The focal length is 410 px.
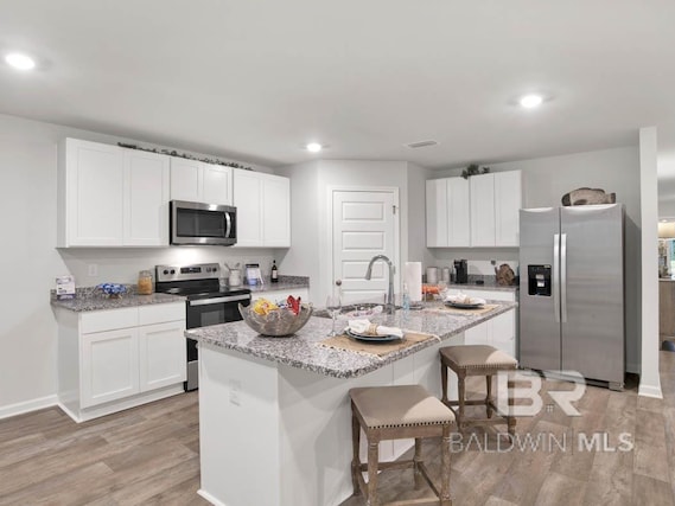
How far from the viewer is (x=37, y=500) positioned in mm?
2083

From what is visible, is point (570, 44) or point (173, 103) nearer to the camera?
point (570, 44)

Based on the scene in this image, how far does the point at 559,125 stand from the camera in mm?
3583

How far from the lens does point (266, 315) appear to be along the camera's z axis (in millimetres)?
1925

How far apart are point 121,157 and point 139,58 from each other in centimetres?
146

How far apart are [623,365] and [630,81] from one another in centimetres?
256

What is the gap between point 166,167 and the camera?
12.4 ft

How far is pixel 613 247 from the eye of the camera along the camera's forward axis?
3.85 metres

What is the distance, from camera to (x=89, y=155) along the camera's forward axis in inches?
129

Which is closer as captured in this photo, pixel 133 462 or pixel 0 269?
pixel 133 462

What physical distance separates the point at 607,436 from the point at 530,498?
43.6 inches

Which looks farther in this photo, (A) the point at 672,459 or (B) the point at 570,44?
(A) the point at 672,459

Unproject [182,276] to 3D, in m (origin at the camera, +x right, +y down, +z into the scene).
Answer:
(-1.59, 0.24, 4.16)

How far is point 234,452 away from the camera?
1.93 m

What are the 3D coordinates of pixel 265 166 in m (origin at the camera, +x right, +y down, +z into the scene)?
(-0.90, -1.07, 5.09)

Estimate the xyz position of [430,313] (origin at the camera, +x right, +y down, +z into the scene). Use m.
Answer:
(0.58, 0.38, 2.63)

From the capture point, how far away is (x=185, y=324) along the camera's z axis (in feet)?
11.8

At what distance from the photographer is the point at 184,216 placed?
389cm

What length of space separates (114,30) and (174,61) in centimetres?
37

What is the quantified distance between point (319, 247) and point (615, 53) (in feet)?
10.4

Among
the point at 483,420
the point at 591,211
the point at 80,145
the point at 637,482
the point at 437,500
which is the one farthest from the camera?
the point at 591,211

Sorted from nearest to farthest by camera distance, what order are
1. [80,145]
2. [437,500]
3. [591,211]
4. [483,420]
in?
[437,500] → [483,420] → [80,145] → [591,211]

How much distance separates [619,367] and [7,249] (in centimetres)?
528
